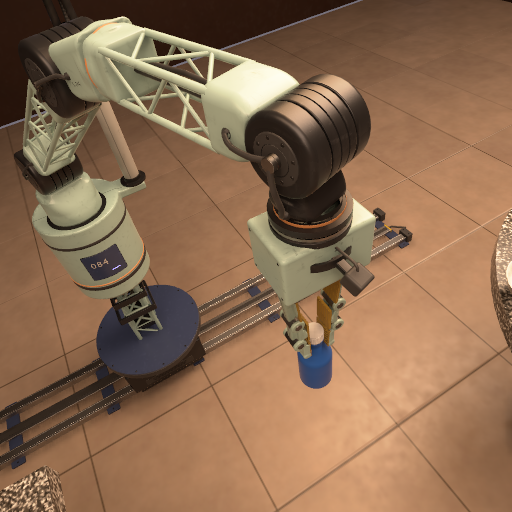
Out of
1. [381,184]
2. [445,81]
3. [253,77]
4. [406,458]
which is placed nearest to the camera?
[253,77]

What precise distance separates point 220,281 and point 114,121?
4.175 ft

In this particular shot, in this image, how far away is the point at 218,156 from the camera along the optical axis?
10.658 feet

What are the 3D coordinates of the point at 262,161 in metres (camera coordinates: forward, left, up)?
(0.341, -0.005, 0.080)

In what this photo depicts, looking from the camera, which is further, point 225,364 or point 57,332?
point 57,332

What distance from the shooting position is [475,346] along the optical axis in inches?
74.42

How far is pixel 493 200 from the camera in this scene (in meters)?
2.516

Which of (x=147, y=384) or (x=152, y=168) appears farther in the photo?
(x=152, y=168)

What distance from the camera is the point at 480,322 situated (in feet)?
6.461

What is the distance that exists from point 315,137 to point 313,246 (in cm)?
12.2

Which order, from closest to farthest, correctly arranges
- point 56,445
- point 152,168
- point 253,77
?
point 253,77 → point 56,445 → point 152,168

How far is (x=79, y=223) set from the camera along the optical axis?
4.172 ft

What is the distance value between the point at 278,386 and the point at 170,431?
525mm

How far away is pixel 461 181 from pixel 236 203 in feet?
4.958

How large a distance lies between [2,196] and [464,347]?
3.451 m

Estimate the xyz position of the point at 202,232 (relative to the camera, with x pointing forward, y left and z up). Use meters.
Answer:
(2.666, 0.354, 0.155)

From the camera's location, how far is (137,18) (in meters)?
4.165

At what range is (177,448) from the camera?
1754 millimetres

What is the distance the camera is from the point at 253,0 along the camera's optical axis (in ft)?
15.213

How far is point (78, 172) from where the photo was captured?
1213mm

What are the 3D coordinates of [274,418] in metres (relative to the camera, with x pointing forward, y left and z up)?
(1.787, -0.082, -0.720)

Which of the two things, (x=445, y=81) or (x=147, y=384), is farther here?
(x=445, y=81)

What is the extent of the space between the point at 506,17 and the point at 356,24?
1.572 meters
